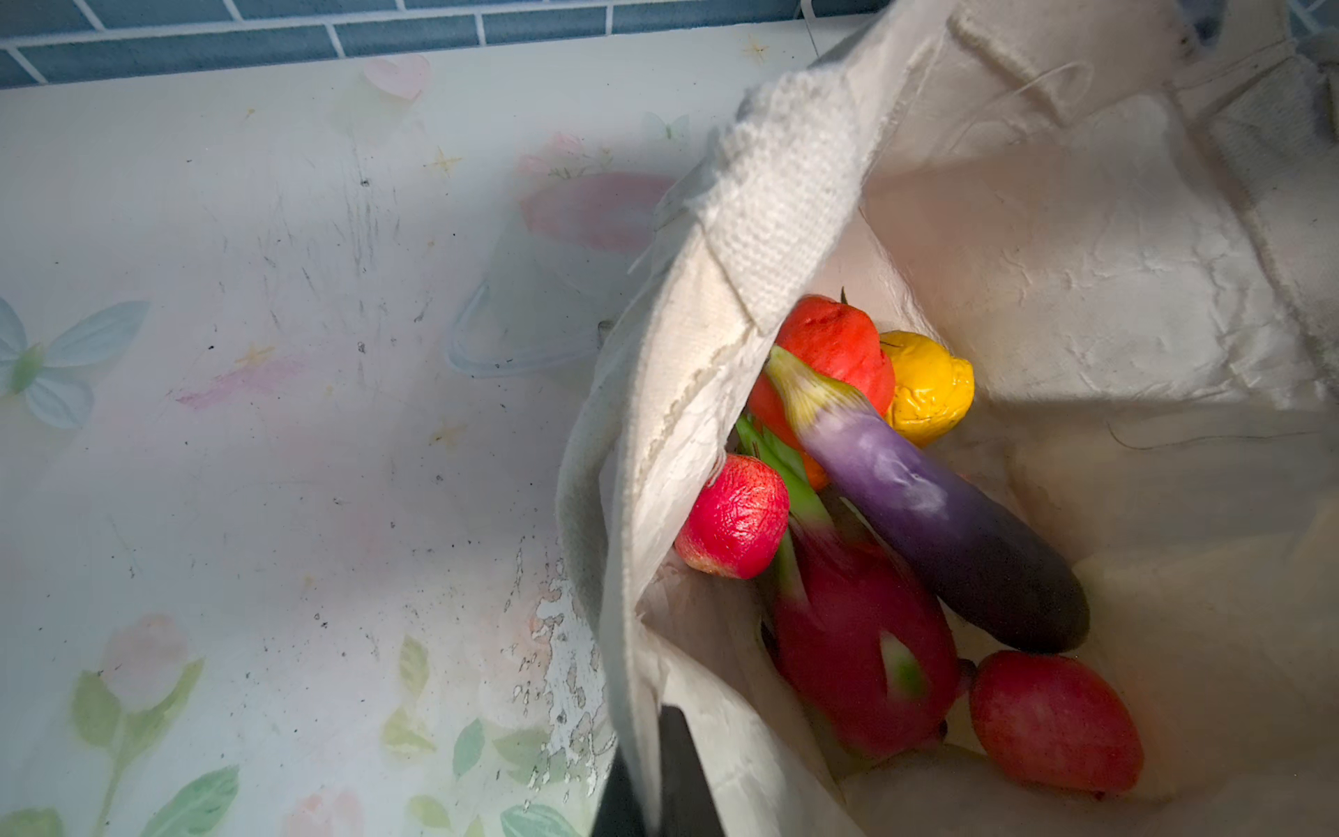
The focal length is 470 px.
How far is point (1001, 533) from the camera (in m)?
0.174
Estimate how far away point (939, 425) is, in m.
0.240
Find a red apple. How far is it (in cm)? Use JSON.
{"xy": [727, 542], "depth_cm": 18.3}
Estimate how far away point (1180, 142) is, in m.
0.161
